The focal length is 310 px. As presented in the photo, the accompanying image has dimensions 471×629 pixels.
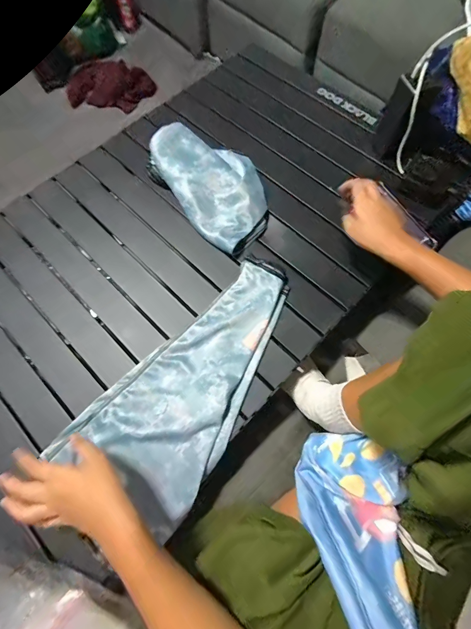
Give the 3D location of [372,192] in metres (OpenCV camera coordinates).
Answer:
(0.204, -0.182, 0.461)

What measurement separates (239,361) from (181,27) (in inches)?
62.81

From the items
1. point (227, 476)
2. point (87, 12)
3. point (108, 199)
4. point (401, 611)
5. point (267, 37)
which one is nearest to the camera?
point (401, 611)

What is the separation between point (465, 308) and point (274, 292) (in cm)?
28.0

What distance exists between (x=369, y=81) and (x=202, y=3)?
0.70 metres

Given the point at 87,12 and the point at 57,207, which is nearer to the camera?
the point at 57,207

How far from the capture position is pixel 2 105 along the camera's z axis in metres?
1.23

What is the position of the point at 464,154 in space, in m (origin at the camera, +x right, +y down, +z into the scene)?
(0.426, -0.296, 0.572)

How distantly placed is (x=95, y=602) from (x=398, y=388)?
429mm

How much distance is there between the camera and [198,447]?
0.43 meters

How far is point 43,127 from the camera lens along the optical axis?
1296mm

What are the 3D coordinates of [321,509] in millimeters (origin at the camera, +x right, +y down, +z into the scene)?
(109, 247, 392)

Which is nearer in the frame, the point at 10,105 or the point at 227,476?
the point at 227,476

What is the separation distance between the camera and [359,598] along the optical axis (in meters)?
0.33

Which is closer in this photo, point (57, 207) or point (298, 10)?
point (57, 207)

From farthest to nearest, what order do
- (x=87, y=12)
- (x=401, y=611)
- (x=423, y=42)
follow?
(x=87, y=12) > (x=423, y=42) > (x=401, y=611)

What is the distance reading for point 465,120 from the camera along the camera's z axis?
51.5 centimetres

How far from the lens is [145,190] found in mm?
588

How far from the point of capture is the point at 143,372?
46.2 cm

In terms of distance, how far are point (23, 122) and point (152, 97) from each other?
1.766 ft

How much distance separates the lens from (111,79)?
4.217ft

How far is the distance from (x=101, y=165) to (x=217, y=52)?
1.08m

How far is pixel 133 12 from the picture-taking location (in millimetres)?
1414
